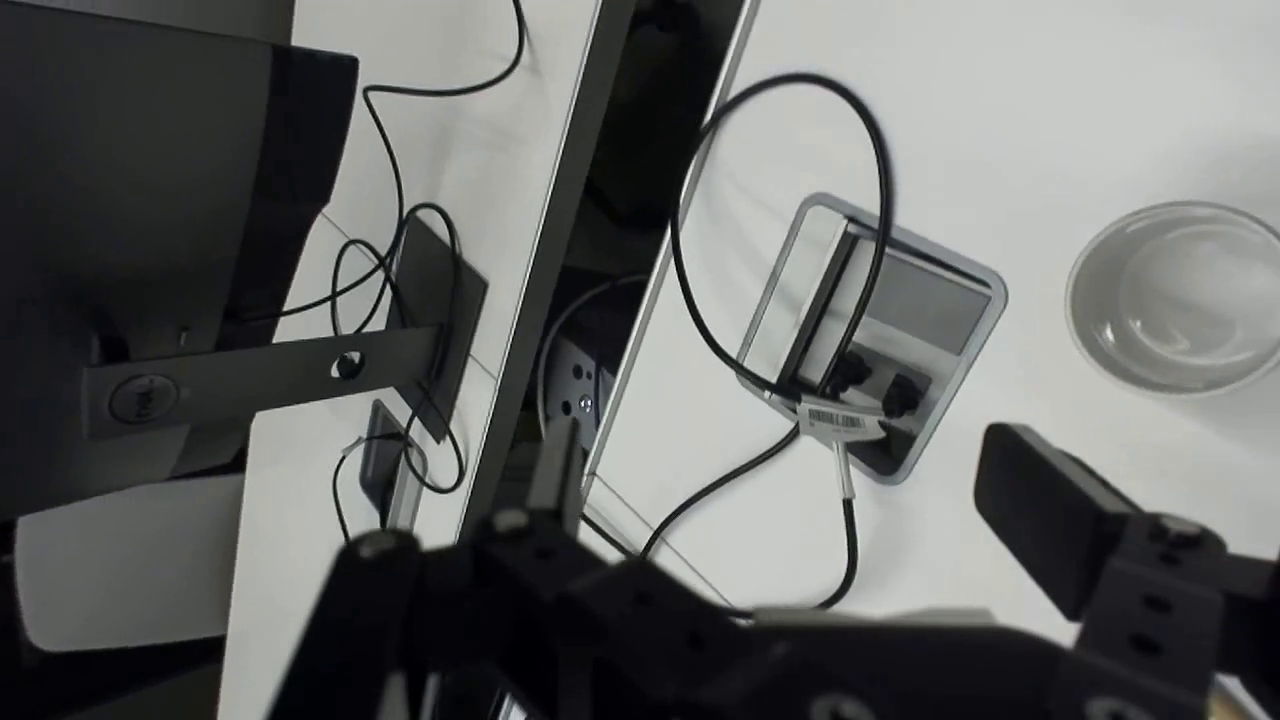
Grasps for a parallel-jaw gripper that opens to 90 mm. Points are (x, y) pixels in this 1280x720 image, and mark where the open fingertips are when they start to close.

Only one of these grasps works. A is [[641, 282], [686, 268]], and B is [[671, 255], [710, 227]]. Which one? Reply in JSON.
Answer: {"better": "B", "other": "finger_hits_object"}

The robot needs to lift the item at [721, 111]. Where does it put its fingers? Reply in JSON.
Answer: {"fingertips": [[667, 261], [719, 246]]}

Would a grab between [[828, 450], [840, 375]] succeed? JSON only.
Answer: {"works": true}

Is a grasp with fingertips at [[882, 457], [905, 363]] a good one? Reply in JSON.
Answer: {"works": false, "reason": "misses"}

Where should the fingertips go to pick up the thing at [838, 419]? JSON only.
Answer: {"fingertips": [[831, 447], [857, 391]]}

